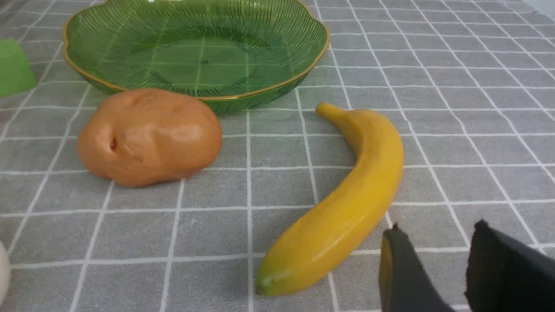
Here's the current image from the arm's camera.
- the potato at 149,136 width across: 2.5 in.
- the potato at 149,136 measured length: 3.7 in.
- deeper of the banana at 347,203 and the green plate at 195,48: The green plate.
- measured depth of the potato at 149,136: 9.7 in.
